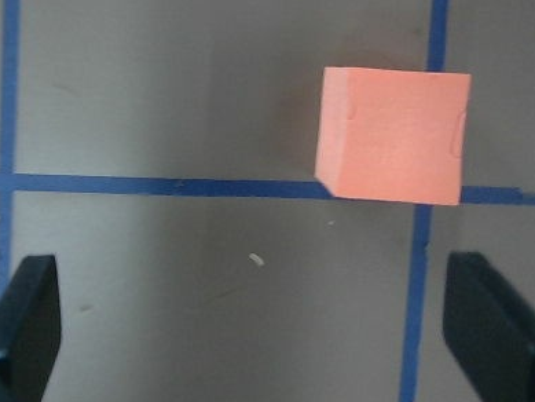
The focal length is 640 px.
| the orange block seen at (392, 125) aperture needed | 7.6 centimeters. |
